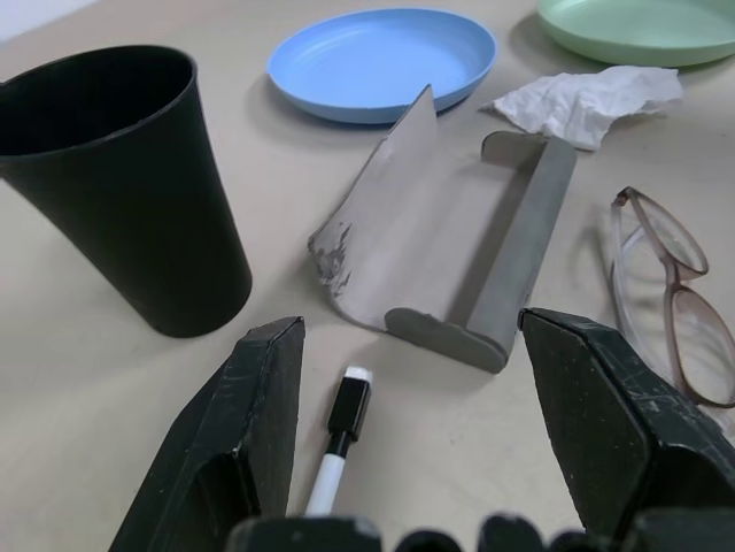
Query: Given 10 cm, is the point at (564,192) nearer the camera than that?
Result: nope
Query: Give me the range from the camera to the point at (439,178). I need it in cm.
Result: 29.5 cm
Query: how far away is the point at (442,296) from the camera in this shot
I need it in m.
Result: 0.238 m
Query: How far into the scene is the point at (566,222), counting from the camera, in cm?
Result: 26.0 cm
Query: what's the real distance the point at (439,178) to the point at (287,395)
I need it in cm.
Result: 23.4 cm
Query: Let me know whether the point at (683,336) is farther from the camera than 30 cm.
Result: nope
